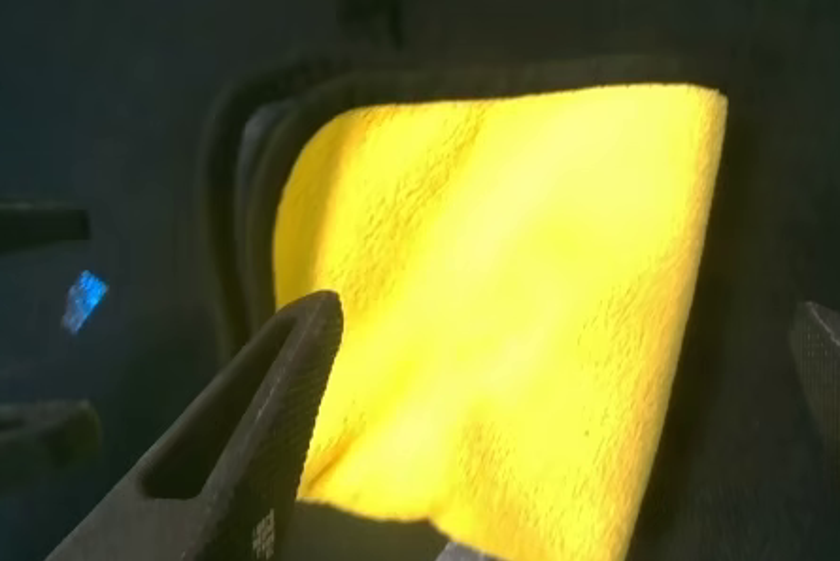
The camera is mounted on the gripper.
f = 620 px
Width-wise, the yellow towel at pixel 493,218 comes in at 14.2 centimetres.
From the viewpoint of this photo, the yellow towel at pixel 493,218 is 20.0 centimetres away.
